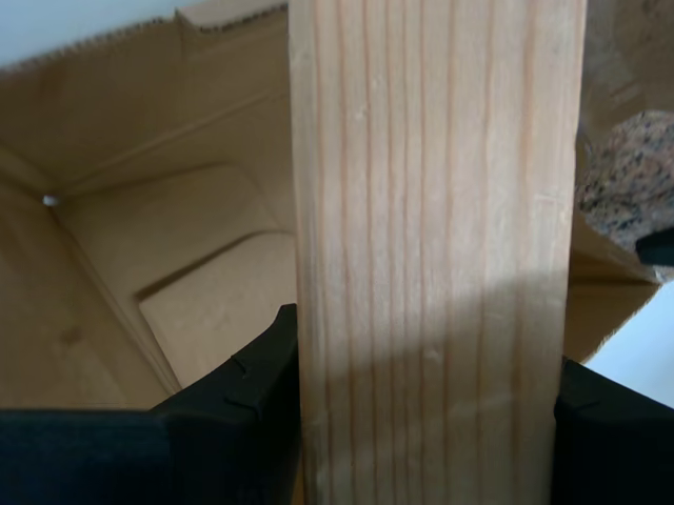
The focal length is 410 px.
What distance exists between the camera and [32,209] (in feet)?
0.60

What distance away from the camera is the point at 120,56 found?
0.470 ft

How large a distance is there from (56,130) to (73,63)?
42mm

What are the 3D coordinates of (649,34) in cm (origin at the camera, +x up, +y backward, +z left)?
(9.3, -17.3, -12.8)

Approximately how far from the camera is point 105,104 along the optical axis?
0.17m

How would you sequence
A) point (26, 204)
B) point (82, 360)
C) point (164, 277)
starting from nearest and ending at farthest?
1. point (82, 360)
2. point (26, 204)
3. point (164, 277)

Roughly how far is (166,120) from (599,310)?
9.62 inches

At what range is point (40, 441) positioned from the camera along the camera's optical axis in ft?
0.12

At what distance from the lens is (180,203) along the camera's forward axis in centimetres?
22.9

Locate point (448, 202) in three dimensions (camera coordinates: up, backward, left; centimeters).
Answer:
(0.7, -5.6, -1.4)

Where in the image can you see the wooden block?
(434, 254)

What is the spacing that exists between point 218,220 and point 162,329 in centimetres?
6.7

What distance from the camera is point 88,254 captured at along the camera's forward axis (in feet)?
0.70

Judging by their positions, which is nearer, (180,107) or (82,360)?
(82,360)

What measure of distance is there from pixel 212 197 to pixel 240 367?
18.1 centimetres

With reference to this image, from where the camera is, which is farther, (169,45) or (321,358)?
(169,45)

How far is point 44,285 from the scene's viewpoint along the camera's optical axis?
13.8cm

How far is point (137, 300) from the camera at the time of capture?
0.22 meters
